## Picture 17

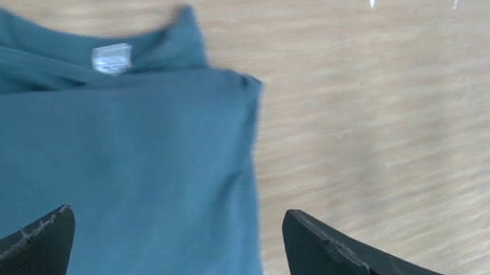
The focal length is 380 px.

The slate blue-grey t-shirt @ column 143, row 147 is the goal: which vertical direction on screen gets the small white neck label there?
down

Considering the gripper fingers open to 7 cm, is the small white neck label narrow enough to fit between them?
yes

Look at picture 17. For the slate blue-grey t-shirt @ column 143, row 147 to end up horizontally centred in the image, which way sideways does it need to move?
right

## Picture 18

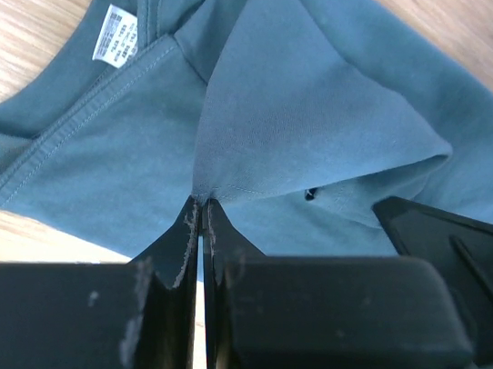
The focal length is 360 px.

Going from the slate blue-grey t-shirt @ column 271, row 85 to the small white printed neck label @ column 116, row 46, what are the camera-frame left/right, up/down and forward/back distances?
left by 7.6 cm / up by 2.2 cm / forward by 0.9 cm

